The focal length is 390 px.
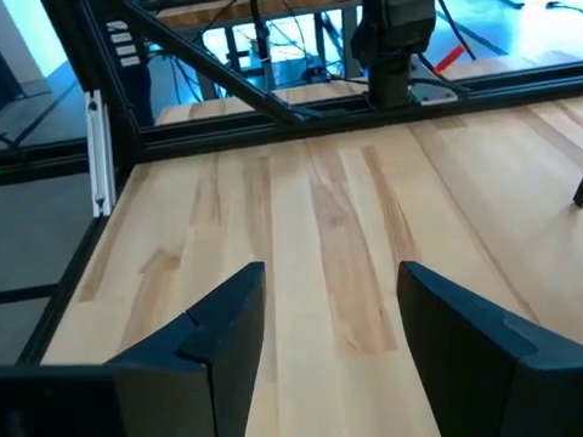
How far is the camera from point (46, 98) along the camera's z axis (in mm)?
3316

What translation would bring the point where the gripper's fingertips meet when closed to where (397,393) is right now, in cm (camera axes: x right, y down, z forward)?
(5.4, 9.5, 14.1)

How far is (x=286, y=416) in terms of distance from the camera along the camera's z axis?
0.818ft

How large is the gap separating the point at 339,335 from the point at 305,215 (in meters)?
0.147

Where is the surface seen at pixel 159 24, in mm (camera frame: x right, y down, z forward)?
(-146, -216, 437)

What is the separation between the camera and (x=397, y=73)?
49.5cm

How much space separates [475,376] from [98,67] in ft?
1.653

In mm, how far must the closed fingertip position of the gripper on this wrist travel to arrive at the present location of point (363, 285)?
221

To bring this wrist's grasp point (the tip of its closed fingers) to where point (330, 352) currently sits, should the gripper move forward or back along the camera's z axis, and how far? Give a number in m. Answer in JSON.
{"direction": "forward", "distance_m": 0.170}

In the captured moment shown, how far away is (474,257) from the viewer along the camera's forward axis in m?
0.326

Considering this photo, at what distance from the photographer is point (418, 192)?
1.328ft

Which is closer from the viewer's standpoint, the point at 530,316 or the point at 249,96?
the point at 530,316

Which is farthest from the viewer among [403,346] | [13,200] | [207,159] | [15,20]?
[15,20]

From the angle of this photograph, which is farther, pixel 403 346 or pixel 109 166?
pixel 109 166

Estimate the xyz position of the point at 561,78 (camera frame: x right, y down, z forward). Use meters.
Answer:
(0.389, -0.202, 0.545)

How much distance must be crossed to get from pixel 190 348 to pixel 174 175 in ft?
1.524

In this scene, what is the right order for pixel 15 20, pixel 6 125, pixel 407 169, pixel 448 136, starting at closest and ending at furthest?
pixel 407 169 < pixel 448 136 < pixel 6 125 < pixel 15 20

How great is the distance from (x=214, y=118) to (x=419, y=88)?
29.4 centimetres

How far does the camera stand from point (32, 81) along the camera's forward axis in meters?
3.575

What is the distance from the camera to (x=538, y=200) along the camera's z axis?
36.7 centimetres

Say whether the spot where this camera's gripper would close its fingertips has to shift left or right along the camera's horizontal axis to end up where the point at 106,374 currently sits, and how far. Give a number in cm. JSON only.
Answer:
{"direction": "left", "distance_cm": 3.0}

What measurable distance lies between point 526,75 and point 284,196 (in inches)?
15.85

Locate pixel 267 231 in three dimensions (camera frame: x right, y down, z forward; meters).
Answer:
(-0.023, 0.012, 0.392)

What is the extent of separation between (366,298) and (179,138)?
0.356m

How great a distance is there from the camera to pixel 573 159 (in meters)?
0.407

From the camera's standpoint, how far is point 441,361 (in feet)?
0.274

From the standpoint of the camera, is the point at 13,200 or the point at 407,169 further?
the point at 13,200
